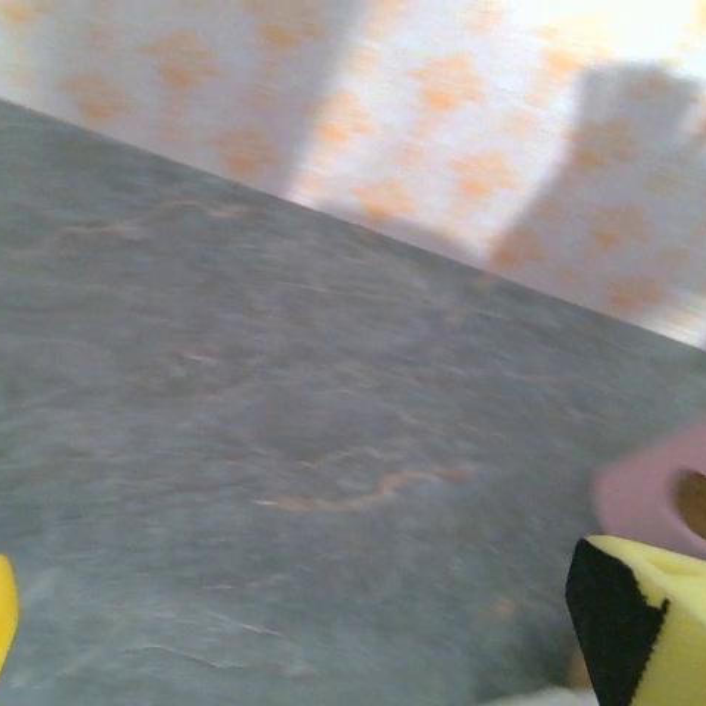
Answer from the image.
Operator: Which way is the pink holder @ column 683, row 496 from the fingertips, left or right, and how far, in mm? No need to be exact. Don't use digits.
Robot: Two hundred seventy-eight millimetres right.
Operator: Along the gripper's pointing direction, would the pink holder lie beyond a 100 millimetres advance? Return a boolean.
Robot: True
